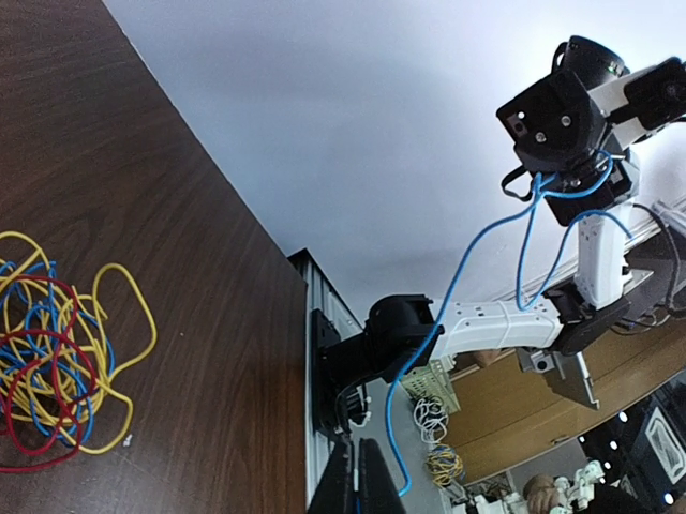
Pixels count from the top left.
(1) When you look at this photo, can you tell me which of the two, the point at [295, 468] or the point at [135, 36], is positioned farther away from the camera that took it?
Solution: the point at [135, 36]
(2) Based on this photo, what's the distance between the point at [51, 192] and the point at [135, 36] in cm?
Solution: roughly 35.9cm
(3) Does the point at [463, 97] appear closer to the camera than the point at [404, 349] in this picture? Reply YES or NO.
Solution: NO
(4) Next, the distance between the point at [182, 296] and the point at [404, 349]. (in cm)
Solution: roughly 23.6cm
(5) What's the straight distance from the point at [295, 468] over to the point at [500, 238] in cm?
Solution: roughly 51.7cm
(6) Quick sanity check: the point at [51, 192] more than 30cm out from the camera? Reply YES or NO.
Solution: NO
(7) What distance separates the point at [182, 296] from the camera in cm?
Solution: roughly 27.1cm
